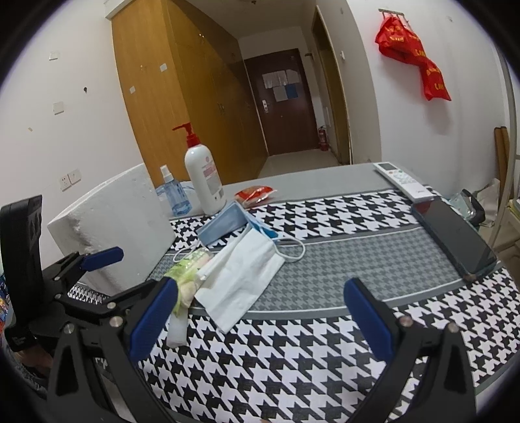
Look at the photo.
The white remote control at pixel [418, 193], compared to the white face mask at pixel [233, 279], appears on the right side in the image.
The answer for where the white remote control at pixel [418, 193] is vertically in the image relative to the white face mask at pixel [233, 279] is up.
